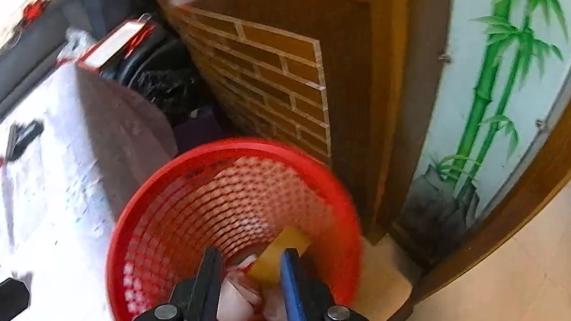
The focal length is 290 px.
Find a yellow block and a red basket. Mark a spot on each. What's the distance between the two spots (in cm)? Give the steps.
Yellow block: pixel (265, 269), depth ≈ 30.8 cm
Red basket: pixel (228, 196), depth ≈ 31.0 cm
Offset in the image plane ≈ 8.9 cm
Depth offset = 31.0 − 30.8 = 0.2 cm
Total distance = √(offset in the image plane² + depth offset²) = √(8.9² + 0.2²) = 8.9 cm
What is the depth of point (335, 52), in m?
0.407
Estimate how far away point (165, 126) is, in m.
1.000
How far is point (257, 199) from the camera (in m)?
0.309
